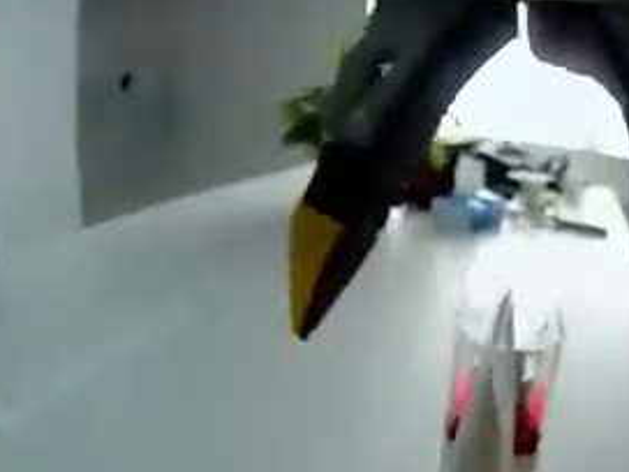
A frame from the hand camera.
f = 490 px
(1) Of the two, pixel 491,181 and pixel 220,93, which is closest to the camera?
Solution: Pixel 491,181
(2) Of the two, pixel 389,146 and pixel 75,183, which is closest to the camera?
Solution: Pixel 389,146
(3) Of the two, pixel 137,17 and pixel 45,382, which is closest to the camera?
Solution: Pixel 45,382
